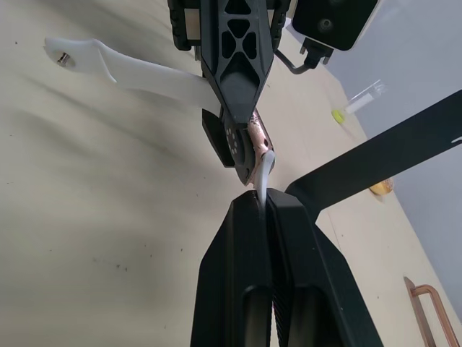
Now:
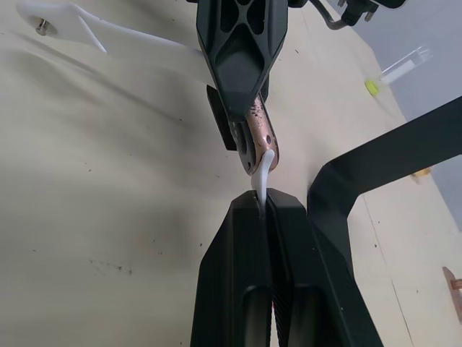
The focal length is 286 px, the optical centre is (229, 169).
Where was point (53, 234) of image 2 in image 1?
[65, 238]
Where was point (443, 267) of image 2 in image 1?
[404, 277]
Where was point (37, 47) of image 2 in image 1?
[49, 89]
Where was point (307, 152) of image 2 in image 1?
[276, 174]
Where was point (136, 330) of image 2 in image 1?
[131, 316]
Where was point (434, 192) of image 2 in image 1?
[397, 210]
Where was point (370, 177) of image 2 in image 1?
[329, 194]
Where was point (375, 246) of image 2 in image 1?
hidden
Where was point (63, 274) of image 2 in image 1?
[74, 269]
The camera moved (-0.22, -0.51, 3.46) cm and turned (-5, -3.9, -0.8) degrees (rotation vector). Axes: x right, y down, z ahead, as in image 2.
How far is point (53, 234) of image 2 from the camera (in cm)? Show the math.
In image 1: (65, 238)
Lens distortion: small
Without the rotation = (65, 238) rotated by (5, 3.9, 0.8) degrees = (92, 208)
Shift in x = 92 - 53 = 39 px
Pixels from centre = 92 - 229 = -137 px
Depth = (focal length * move right - pixels from centre * move ahead) / shift = (286 * (-0.22) - (-137) * 3.46) / 39 = (-62.92 - (-474.02)) / 39 = 411.1 / 39 = 10.5 cm
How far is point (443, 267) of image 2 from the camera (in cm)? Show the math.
In image 1: (404, 277)
Lens distortion: too large to triangulate
Depth: about 38.9 cm
